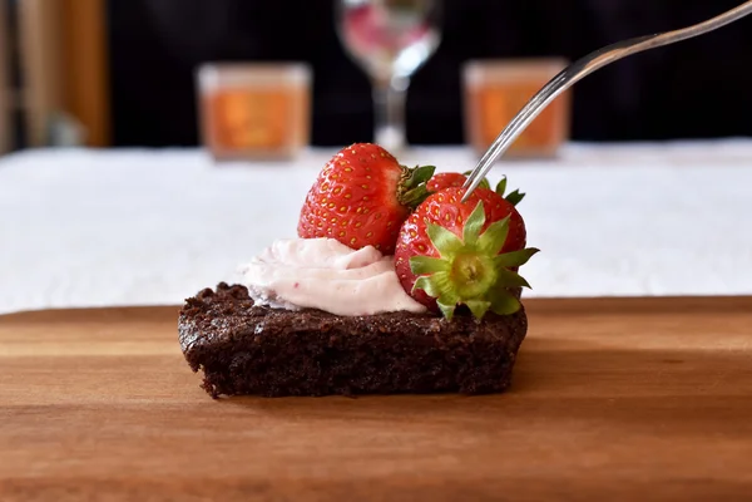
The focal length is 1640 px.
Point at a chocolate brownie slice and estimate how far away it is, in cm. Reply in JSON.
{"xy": [341, 350], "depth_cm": 39.9}
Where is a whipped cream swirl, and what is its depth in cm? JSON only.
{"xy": [326, 279], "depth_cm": 41.3}
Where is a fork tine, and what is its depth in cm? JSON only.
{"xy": [517, 127], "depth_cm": 41.6}
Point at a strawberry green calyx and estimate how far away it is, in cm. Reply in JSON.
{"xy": [471, 267], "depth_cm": 39.6}
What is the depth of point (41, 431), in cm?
37.4
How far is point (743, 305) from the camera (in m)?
0.478
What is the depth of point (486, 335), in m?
0.396
